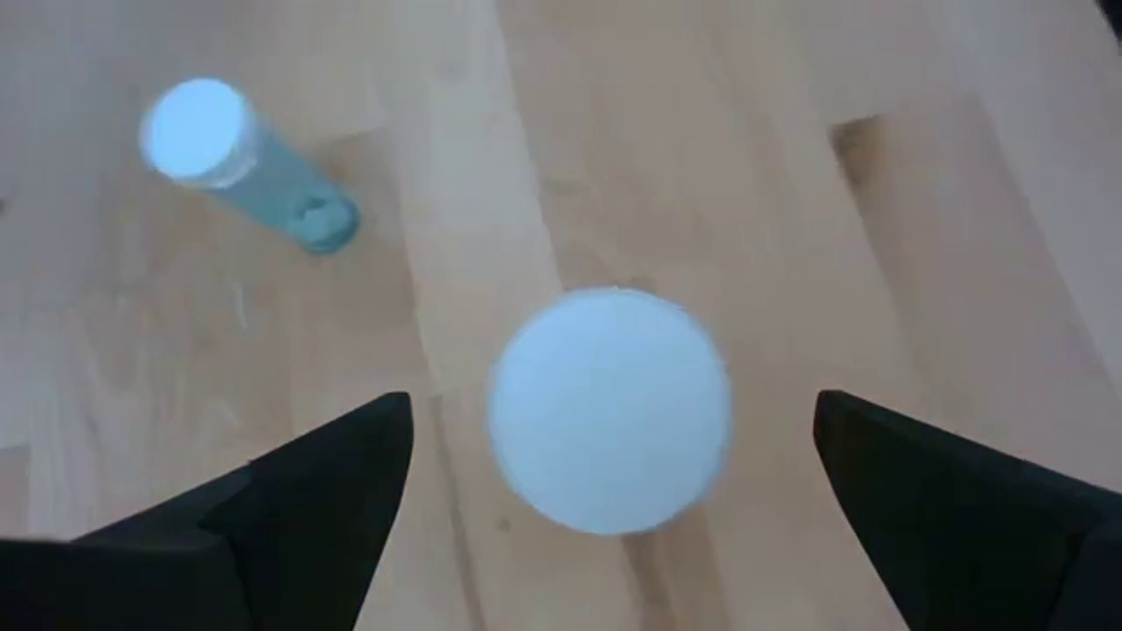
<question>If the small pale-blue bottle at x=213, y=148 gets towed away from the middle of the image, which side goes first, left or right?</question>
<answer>left</answer>
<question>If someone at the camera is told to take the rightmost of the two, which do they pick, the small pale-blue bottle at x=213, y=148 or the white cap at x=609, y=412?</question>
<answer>the white cap</answer>
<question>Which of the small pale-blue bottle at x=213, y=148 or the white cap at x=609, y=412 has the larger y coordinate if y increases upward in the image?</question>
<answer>the small pale-blue bottle</answer>
